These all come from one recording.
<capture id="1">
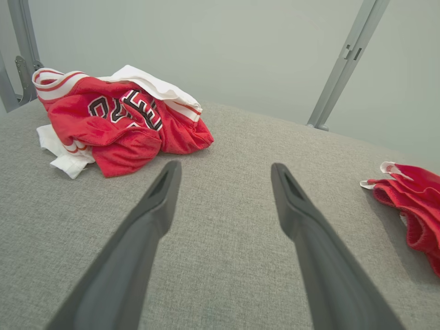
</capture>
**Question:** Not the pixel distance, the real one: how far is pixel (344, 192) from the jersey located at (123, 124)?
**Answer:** About 27.5 cm.

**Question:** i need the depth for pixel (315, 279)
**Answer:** About 6.2 cm.

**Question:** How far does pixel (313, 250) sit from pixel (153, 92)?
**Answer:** About 22.8 cm.

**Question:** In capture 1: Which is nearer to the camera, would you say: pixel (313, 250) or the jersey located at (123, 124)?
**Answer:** Pixel (313, 250).

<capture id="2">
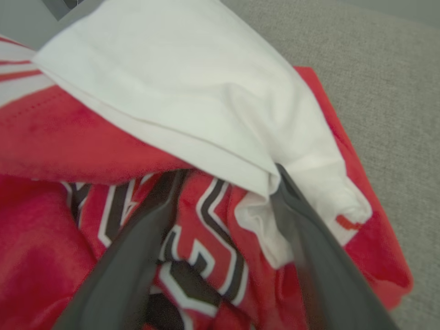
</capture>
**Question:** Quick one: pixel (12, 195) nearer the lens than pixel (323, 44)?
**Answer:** Yes.

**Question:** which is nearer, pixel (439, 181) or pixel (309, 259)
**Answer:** Pixel (309, 259).

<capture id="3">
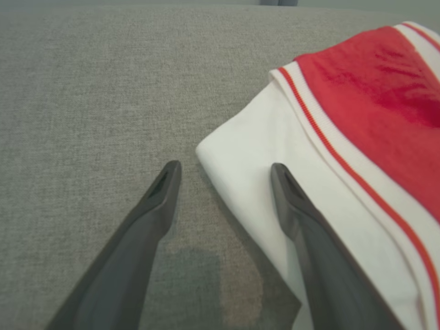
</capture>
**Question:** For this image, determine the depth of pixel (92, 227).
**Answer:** About 9.9 cm.

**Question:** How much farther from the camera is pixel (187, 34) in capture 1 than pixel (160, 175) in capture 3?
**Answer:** 52.7 cm.

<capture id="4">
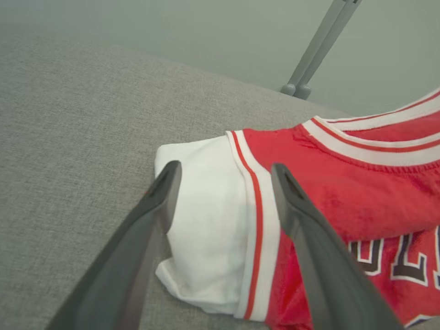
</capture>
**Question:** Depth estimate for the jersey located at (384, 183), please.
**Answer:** About 15.0 cm.

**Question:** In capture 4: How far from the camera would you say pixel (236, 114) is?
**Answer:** About 24.1 cm.

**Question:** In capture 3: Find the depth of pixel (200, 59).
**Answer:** About 15.1 cm.

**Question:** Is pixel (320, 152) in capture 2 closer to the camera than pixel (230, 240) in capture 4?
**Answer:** Yes.

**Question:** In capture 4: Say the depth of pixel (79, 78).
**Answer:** About 21.3 cm.

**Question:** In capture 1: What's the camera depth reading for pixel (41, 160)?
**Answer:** About 23.2 cm.

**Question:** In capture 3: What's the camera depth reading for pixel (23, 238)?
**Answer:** About 9.4 cm.

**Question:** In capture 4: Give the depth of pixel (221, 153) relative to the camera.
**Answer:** About 17.0 cm.

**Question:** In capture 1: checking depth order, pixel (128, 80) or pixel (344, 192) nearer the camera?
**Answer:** Pixel (128, 80).

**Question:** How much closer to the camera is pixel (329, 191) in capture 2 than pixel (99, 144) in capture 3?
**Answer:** 2.9 cm.

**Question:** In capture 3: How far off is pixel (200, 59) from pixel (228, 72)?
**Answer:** About 2.2 cm.

